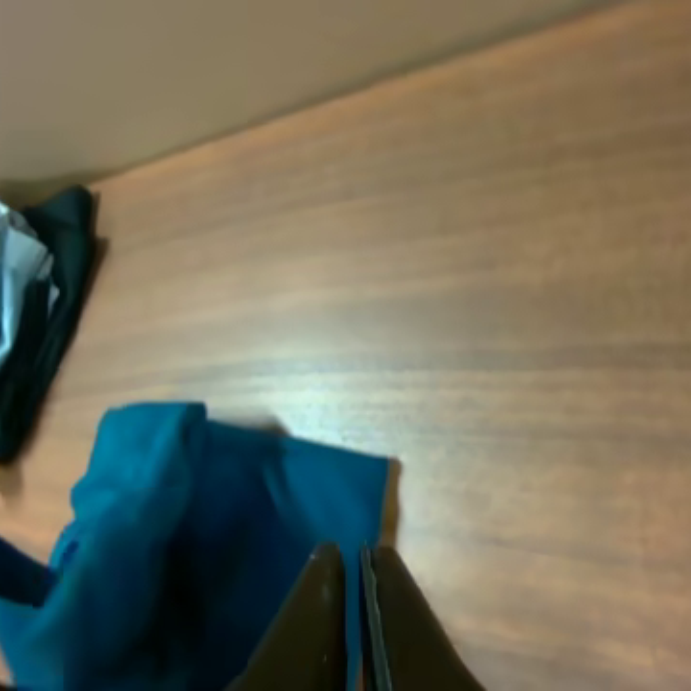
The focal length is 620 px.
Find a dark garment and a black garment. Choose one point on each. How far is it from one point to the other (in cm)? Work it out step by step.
Dark garment: at (210, 500), depth ≈ 41.2 cm
Black garment: at (60, 217), depth ≈ 64.3 cm
Gap across the image ≈ 31.7 cm
Depth gap = 64.3 − 41.2 = 23.1 cm
Total distance = √(gap across the image² + depth gap²) = √(31.7² + 23.1²) = 39.2 cm
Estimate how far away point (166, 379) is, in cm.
52.9
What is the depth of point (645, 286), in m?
0.336
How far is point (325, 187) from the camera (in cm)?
48.5
